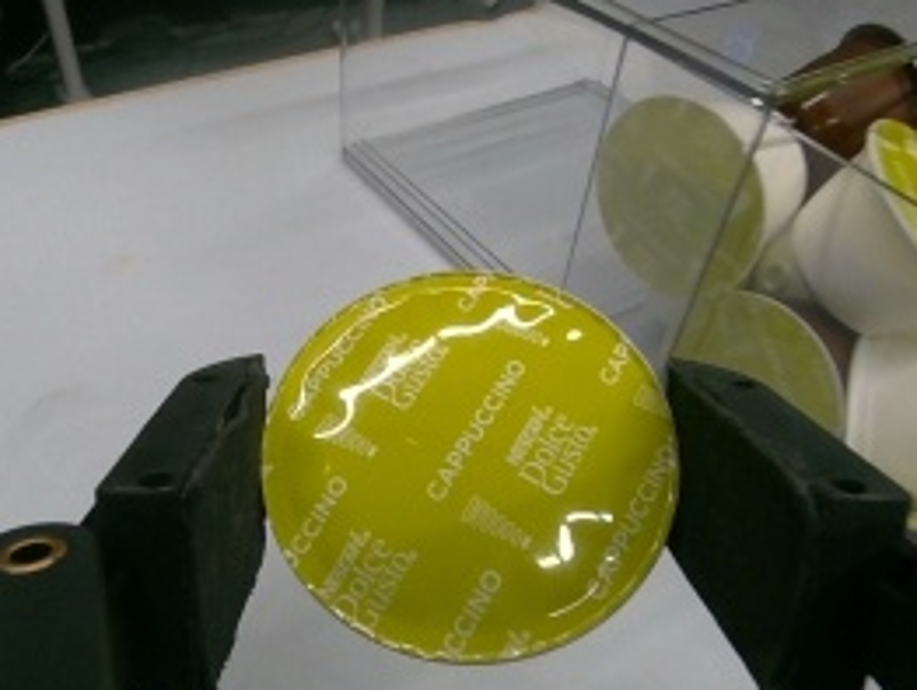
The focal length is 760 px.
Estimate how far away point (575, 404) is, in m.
0.09
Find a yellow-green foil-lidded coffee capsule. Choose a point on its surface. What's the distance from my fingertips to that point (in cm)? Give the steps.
Where the fingertips would meet: pixel (453, 421), depth ≈ 11.4 cm
Yellow-green foil-lidded coffee capsule: pixel (474, 443), depth ≈ 8.9 cm
Ahead = object depth - fingertip depth = 8.9 - 11.4 = -2.5 cm
Right of the fingertips ≈ 0.0 cm
Down from the fingertips ≈ 0.1 cm
Total distance = √(ahead² + right² + down²) = √((-2.5)² + 0.0² + 0.1²) = 2.5 cm
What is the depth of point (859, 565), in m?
0.07
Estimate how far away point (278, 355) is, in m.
0.32
